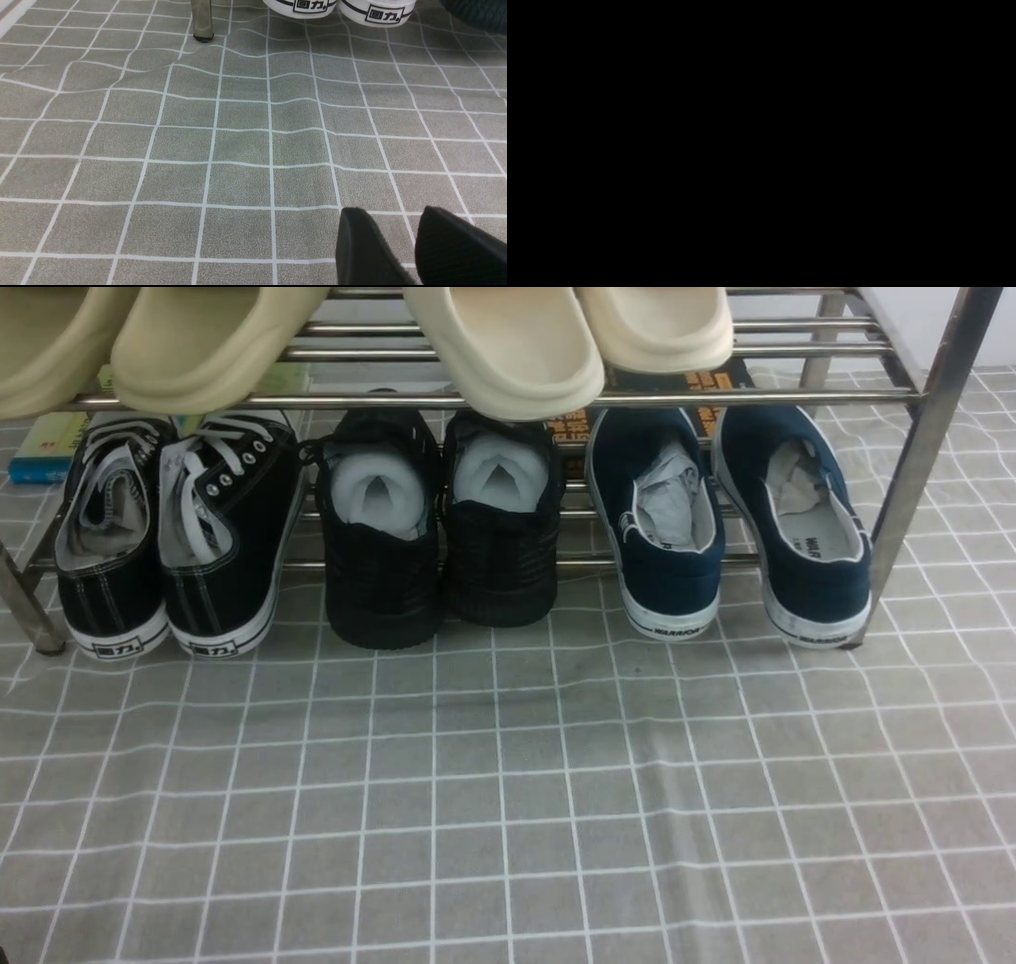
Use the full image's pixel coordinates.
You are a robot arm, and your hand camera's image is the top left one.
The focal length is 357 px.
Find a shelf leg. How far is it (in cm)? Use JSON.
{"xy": [202, 19], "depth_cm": 41.3}
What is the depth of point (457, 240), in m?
0.10
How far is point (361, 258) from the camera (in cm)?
8.7
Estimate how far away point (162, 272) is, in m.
0.23
